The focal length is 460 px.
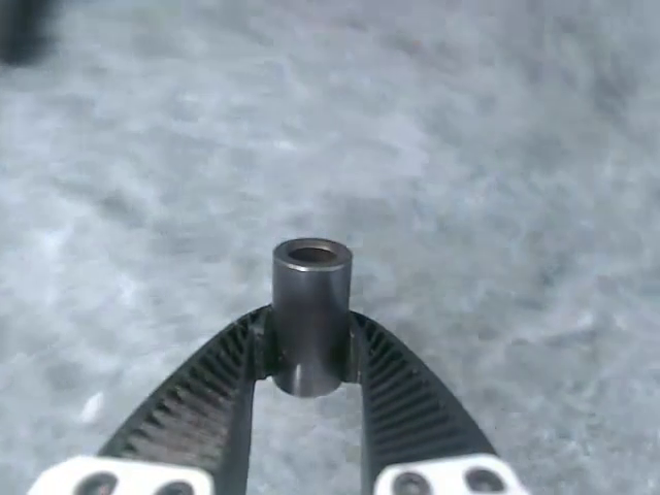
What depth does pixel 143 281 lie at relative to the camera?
14.1 centimetres

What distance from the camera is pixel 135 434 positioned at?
0.083m

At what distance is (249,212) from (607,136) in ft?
0.369

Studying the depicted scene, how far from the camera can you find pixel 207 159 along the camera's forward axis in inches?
5.39

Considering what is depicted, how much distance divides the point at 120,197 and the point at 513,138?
0.119 meters

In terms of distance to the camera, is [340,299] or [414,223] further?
[414,223]

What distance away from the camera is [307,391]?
0.118 m

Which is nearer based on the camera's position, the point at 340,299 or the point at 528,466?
the point at 340,299

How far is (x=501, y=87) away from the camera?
13.9 centimetres

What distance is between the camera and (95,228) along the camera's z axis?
138mm

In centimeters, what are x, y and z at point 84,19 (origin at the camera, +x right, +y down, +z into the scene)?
(-7.1, -6.3, 12.8)

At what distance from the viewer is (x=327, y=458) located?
15.4cm

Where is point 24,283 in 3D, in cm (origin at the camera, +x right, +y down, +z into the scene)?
(-9.4, 1.0, 13.9)

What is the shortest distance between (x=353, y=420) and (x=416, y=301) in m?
0.044

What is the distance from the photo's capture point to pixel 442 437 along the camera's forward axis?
0.086 m

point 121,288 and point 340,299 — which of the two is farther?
point 121,288

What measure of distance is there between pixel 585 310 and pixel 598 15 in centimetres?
9.0

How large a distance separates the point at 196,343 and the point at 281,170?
60 mm

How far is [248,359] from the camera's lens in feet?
0.352

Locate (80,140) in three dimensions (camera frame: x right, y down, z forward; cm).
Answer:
(-7.4, -3.1, 13.4)

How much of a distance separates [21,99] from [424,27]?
11.6 cm
